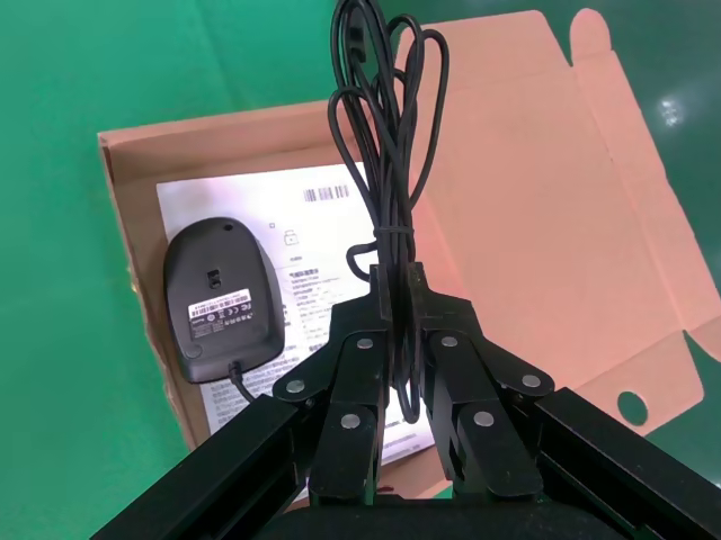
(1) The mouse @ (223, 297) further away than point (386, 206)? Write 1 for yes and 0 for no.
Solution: 1
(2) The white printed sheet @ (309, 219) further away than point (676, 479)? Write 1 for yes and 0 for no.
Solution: 1
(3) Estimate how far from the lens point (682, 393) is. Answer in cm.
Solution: 34.9 cm
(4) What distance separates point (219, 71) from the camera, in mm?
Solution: 354 mm
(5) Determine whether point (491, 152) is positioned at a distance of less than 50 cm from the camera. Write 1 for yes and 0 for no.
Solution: 1
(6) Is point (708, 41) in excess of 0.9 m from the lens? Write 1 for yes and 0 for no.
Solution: 0
